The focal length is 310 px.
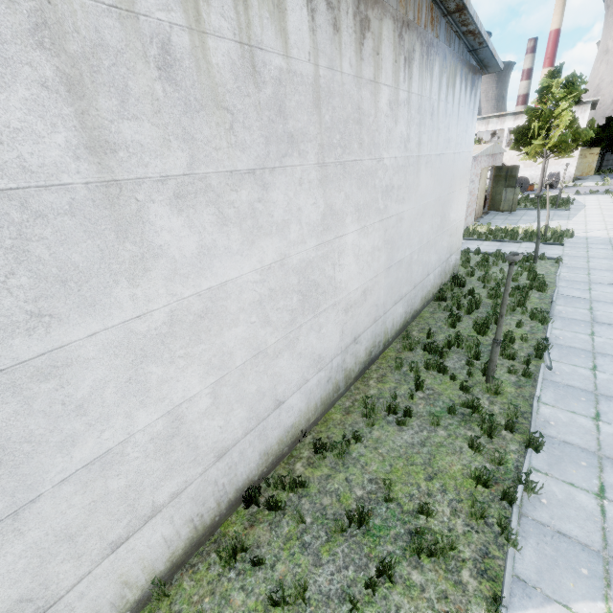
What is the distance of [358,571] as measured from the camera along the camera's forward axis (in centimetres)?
436

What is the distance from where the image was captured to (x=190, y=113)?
11.1 feet

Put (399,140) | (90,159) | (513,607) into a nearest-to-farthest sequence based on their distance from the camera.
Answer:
(90,159), (513,607), (399,140)

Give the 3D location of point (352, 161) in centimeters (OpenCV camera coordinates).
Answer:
(91, -285, 602)

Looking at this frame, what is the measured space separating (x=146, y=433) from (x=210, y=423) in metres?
0.95

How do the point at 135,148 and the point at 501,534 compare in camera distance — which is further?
the point at 501,534

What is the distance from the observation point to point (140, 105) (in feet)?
9.82

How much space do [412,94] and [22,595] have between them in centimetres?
1060

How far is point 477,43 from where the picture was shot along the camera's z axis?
30.8ft

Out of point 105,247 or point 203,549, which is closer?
point 105,247

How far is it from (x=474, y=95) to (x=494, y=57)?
1.15 m

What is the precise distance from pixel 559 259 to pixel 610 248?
4280mm

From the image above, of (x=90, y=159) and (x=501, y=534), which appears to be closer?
(x=90, y=159)

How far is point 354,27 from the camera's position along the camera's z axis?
5.28 meters

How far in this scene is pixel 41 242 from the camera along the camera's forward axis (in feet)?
8.58

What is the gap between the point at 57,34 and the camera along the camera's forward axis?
2447mm

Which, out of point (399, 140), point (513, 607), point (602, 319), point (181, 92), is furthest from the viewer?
point (602, 319)

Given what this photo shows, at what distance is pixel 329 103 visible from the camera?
5164 mm

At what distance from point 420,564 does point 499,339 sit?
15.6 feet

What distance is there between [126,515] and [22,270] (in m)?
3.08

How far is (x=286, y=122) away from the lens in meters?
4.50

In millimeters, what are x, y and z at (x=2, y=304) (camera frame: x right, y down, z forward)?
(-2479, -20, 2498)

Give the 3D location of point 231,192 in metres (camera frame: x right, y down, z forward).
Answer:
(-0.98, -1.49, 3.99)
